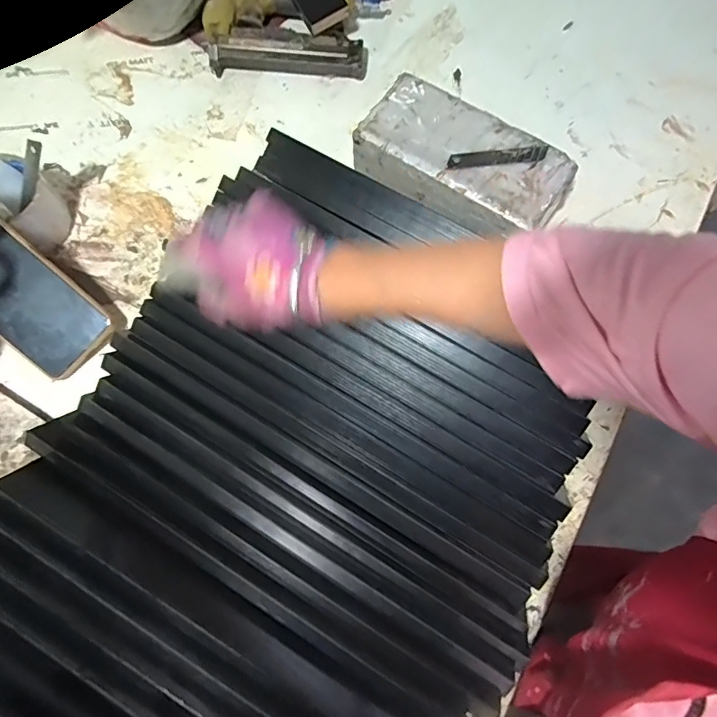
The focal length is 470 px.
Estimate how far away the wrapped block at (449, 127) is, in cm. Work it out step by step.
Edges: (368, 113), (555, 214)
Actual size across the view: about 22.1 cm
Size in pixels = sqrt((555 - 368)^2 + (214 - 113)^2) = 213 px
Distance = focal length * actual size / size in pixels = 470 * 22.1 / 213 = 48.8 cm
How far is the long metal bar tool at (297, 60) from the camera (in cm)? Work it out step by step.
Edges: (208, 61), (367, 62)
Actual size across the view: about 19.0 cm
Size in pixels = sqrt((367 - 208)^2 + (62 - 61)^2) = 159 px
Distance = focal length * actual size / size in pixels = 470 * 19.0 / 159 = 56.2 cm
